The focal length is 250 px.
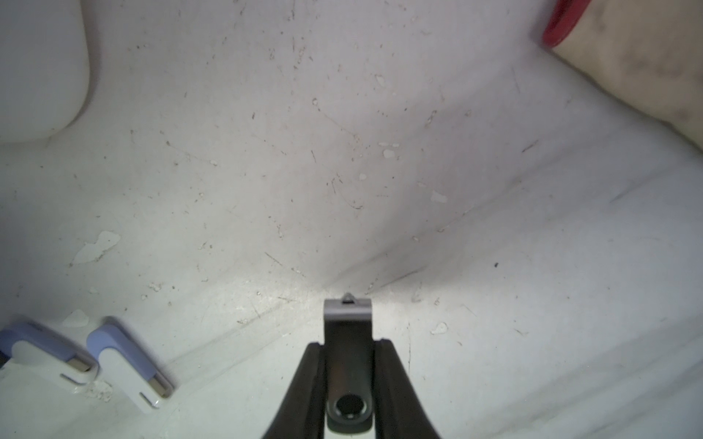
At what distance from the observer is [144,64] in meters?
0.133

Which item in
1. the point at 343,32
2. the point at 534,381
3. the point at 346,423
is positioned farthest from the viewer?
the point at 534,381

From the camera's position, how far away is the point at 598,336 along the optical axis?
14.3 centimetres

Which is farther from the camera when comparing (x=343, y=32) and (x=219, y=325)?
(x=219, y=325)

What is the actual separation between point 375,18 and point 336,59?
2.7 centimetres

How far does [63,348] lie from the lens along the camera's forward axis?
0.513ft

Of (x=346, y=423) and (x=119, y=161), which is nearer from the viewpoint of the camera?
(x=346, y=423)

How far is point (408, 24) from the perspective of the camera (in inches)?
4.96

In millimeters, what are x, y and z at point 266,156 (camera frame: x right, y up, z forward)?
(-45, 31, 137)

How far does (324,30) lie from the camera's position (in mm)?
128

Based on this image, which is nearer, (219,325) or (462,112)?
(462,112)

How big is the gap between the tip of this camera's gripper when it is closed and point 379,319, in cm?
5.5

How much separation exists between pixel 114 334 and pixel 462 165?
0.223 m

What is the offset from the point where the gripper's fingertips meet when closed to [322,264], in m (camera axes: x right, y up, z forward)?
(-0.015, 0.024, 0.049)

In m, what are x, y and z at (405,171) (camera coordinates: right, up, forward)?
(0.032, 0.023, 0.136)

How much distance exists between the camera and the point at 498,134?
0.131 metres

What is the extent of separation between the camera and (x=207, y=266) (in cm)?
14.7

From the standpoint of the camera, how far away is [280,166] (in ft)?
0.451

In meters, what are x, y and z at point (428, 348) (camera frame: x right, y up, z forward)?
(0.049, -0.074, 0.148)

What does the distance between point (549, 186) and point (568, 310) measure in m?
0.069

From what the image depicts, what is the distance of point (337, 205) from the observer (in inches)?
5.48

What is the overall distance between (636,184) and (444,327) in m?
0.125

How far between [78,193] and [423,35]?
0.211 meters

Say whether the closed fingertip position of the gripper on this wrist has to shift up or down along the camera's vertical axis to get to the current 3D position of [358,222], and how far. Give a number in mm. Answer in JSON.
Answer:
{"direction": "up", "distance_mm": 47}

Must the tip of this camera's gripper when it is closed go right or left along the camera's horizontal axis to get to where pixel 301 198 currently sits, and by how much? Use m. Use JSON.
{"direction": "left", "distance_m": 0.027}

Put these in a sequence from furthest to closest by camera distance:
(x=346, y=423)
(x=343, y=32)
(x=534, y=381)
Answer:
(x=534, y=381)
(x=343, y=32)
(x=346, y=423)

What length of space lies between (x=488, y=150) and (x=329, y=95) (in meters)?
0.090
